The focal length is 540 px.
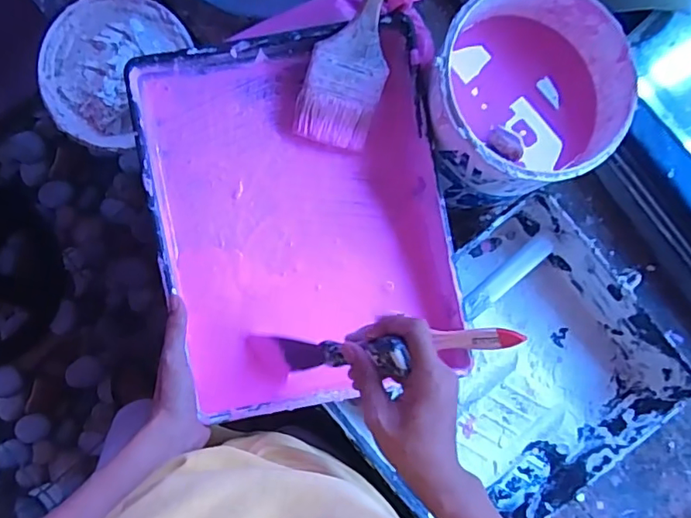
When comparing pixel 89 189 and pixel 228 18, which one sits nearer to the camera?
pixel 228 18

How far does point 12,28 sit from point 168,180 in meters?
0.881

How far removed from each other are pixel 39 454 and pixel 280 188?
106.1 centimetres

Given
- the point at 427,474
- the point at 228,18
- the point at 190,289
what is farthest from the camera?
the point at 228,18

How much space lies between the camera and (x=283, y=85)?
1.819ft

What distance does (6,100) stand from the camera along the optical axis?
1.190 m

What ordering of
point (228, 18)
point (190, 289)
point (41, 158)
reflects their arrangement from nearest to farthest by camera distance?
point (190, 289)
point (228, 18)
point (41, 158)

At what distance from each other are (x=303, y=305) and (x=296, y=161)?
146mm

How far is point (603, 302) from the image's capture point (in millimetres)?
675

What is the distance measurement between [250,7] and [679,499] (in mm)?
787

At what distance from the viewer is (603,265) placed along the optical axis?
65.0 centimetres

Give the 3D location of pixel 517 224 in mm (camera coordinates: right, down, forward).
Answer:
(200, -38, 689)

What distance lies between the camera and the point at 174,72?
0.536 m

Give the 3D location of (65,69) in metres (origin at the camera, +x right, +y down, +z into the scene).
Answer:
(-0.328, -0.219, 0.613)

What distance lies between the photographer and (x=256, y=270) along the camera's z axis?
21.46 inches

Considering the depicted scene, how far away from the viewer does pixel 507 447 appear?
0.652m

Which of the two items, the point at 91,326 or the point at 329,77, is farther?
the point at 91,326

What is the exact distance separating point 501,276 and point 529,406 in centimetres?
15.8

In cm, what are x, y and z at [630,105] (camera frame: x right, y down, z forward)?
(24.9, -13.4, 54.1)

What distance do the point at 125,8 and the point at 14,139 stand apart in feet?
2.689

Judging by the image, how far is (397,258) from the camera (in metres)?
0.574

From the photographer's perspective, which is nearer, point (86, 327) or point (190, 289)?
point (190, 289)

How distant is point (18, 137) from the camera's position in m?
1.238
